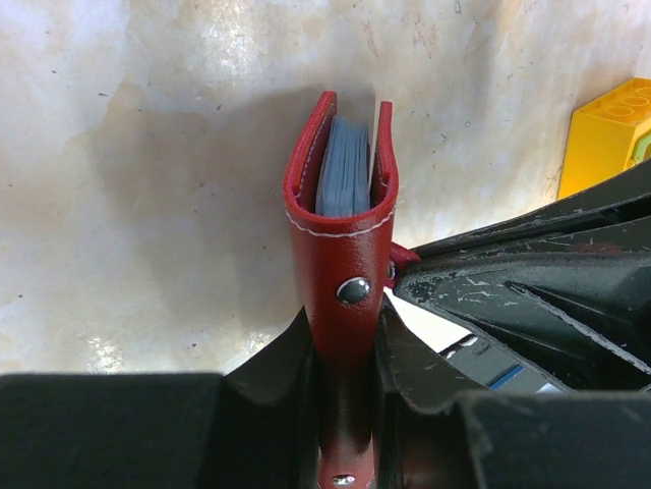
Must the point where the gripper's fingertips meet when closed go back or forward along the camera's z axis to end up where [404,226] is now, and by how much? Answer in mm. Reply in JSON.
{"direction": "forward", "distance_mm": 35}

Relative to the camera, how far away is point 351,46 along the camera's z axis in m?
0.13

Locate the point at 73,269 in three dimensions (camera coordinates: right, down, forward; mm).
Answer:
(-65, 6, 116)

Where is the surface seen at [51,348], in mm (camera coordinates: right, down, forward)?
(-74, 28, 122)

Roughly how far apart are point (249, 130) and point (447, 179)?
95 millimetres

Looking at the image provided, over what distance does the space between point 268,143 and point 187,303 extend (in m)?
0.06

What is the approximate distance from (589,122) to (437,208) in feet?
0.33

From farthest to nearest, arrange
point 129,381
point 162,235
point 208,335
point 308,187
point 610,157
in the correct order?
point 610,157 > point 208,335 > point 162,235 > point 308,187 > point 129,381

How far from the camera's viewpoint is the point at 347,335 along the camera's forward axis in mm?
99

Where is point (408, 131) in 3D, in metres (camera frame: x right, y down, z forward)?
(0.031, -0.042, 0.162)

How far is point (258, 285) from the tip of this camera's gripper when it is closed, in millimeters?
32

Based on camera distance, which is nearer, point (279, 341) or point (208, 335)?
point (279, 341)

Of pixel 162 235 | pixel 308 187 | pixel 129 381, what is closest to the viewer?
pixel 129 381

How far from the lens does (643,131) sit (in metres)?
0.21

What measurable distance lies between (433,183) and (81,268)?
0.430 feet

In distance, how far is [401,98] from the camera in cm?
15.3

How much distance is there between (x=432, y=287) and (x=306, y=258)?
0.07 meters

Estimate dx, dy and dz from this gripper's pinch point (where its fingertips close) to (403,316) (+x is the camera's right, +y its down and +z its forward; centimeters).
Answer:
(3.0, 1.6, 6.6)

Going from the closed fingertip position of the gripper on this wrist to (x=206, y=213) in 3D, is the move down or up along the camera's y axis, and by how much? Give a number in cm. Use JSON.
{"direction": "up", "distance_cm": 2.8}

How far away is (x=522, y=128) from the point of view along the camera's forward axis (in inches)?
7.99

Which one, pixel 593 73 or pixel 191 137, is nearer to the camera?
pixel 191 137

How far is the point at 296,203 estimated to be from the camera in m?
0.09

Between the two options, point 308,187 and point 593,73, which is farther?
point 593,73

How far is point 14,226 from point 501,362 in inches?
11.73

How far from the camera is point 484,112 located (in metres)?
0.18

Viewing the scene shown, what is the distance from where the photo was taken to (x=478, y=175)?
0.20m

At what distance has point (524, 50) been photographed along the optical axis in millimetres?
179
